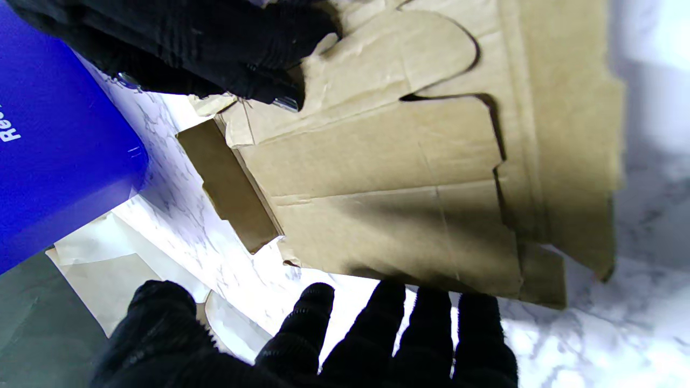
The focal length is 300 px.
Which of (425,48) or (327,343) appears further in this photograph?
(327,343)

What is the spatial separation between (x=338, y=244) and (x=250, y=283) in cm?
22.5

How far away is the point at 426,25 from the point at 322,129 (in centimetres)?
5.4

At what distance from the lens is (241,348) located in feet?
1.960

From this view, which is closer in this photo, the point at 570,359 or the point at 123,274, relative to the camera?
the point at 570,359

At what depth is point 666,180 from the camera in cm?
8.9

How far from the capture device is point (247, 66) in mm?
116

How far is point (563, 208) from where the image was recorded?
84 mm

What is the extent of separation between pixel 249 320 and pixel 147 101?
500 mm

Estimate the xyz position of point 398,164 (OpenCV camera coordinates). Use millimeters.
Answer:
(22, -15, 107)

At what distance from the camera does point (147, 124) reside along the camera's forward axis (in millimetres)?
275

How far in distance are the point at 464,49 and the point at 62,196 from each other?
1.099 ft

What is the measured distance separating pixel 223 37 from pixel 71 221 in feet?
1.069

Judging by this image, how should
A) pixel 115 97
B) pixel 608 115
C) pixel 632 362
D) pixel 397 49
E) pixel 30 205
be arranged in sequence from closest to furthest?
pixel 608 115, pixel 397 49, pixel 632 362, pixel 30 205, pixel 115 97

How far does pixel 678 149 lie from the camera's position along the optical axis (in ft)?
0.274

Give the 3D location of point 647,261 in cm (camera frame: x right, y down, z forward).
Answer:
(11.0, 1.9, 10.3)

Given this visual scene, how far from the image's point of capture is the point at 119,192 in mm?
332

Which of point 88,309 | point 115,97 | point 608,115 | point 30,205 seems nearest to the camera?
point 608,115

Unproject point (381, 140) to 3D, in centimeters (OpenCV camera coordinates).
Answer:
(1.5, -2.4, 10.7)

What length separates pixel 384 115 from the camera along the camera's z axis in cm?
10.1

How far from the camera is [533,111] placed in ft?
0.251

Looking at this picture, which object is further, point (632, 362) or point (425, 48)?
point (632, 362)

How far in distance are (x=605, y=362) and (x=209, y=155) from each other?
0.225m
